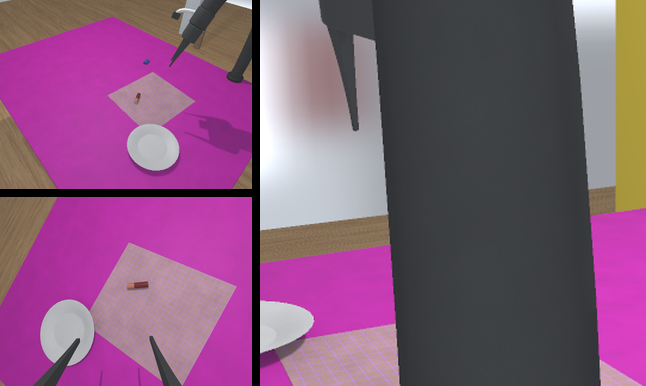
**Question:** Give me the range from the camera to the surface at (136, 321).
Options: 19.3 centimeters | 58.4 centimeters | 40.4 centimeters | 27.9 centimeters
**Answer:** 40.4 centimeters

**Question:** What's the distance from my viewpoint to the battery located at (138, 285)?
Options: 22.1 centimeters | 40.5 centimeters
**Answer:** 40.5 centimeters

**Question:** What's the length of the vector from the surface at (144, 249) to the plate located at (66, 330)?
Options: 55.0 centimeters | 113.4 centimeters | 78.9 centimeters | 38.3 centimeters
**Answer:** 38.3 centimeters

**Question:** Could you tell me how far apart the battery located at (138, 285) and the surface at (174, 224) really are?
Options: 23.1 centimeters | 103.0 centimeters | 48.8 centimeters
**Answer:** 23.1 centimeters

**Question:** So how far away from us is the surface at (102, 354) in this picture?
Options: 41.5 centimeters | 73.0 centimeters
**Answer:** 41.5 centimeters

